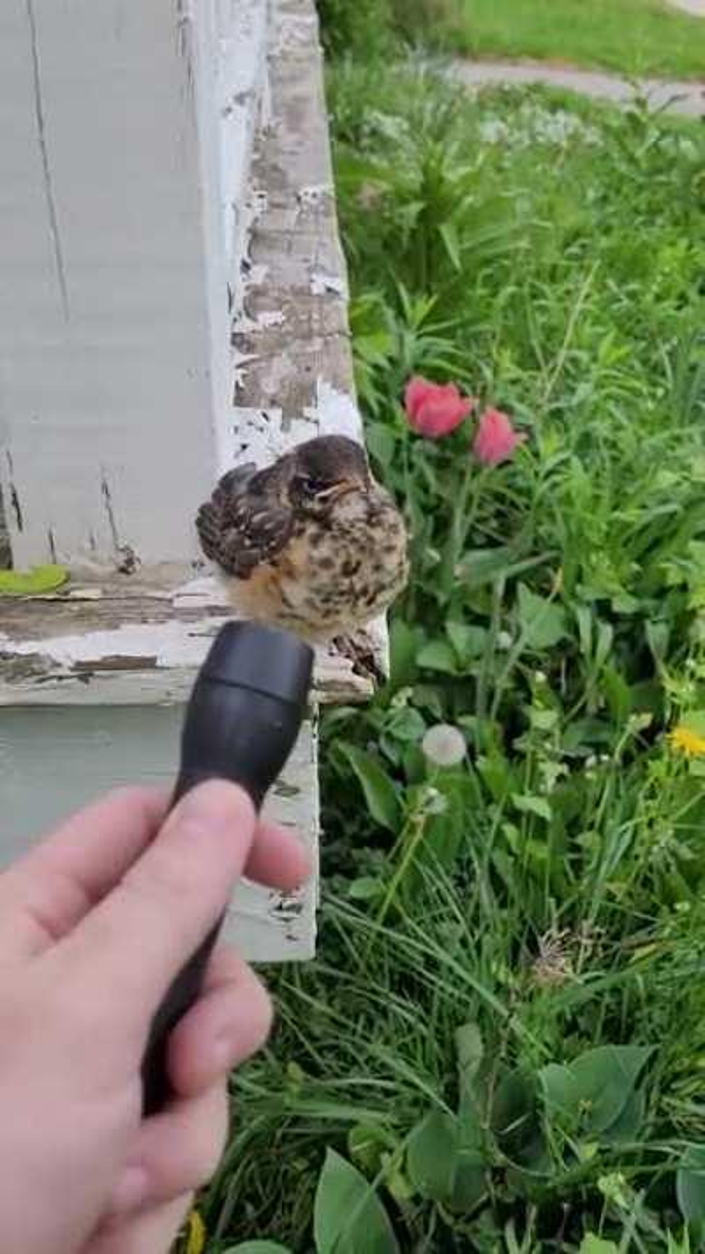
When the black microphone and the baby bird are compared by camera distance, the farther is the baby bird.
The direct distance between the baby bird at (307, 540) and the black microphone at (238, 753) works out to 298 mm.
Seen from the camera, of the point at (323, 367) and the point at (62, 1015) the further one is the point at (323, 367).
